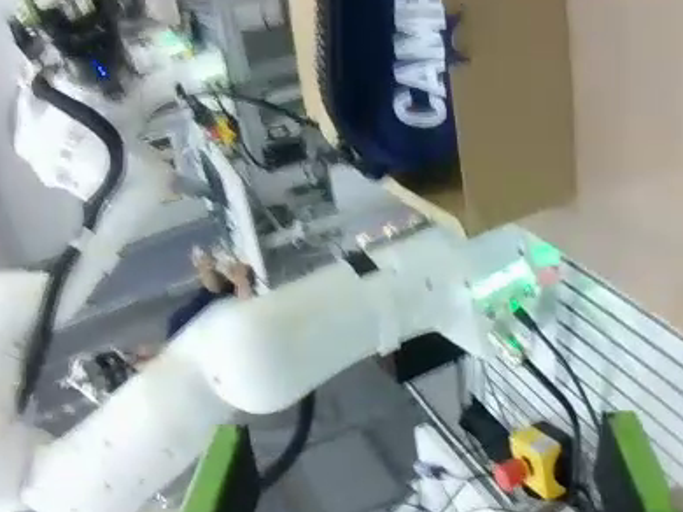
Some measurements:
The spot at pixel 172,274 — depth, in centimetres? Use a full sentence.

In camera coordinates, the spot at pixel 172,274 has a depth of 484.8 cm.

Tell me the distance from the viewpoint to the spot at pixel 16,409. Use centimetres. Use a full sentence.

The z-distance from the camera to the spot at pixel 16,409 is 64.9 cm.

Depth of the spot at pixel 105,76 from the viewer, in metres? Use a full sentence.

From the lens, the spot at pixel 105,76 is about 0.654 m away.

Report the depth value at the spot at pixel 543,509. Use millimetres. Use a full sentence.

In this image, the depth of the spot at pixel 543,509 is roughly 764 mm.

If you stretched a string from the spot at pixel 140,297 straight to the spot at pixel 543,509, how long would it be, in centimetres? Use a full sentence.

The Euclidean distance from the spot at pixel 140,297 to the spot at pixel 543,509 measures 438.3 cm.

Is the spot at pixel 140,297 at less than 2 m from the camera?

No.

